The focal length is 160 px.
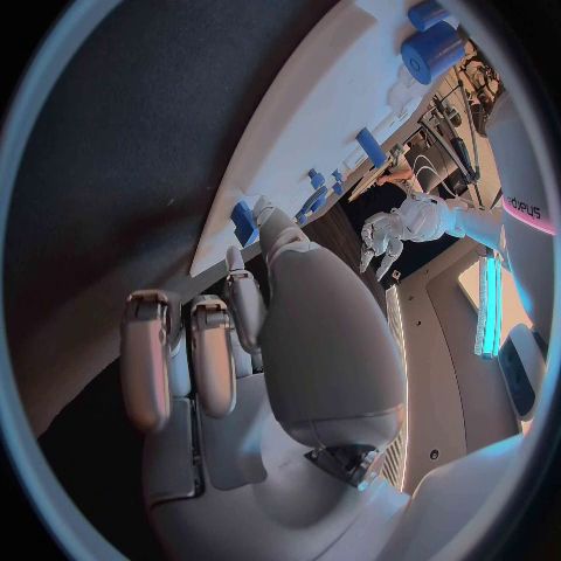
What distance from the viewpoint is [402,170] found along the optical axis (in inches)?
46.59

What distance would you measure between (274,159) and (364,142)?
0.386 feet

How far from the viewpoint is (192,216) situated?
102 mm

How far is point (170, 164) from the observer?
5.7 centimetres

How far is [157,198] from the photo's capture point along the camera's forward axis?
0.216 ft

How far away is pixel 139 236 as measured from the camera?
7.3 centimetres

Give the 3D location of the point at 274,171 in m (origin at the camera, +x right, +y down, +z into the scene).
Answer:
(-0.001, -0.058, 0.096)

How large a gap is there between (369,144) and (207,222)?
0.559ft

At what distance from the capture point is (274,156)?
80mm

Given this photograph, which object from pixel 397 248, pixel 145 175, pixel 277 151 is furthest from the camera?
pixel 397 248

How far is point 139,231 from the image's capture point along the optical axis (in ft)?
0.232

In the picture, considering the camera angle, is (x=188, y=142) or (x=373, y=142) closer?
(x=188, y=142)

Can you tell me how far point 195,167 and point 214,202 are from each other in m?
0.034

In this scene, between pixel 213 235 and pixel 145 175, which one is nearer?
pixel 145 175

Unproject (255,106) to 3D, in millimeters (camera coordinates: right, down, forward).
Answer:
(-11, -73, 64)

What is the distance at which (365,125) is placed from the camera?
0.122 metres

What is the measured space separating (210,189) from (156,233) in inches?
1.72

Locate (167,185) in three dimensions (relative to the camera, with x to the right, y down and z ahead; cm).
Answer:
(-5.7, -4.0, 6.5)

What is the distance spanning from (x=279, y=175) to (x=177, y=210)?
0.075 m

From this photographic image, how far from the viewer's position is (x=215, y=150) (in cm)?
7.1

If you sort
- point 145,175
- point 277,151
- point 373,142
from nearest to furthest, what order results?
1. point 145,175
2. point 277,151
3. point 373,142
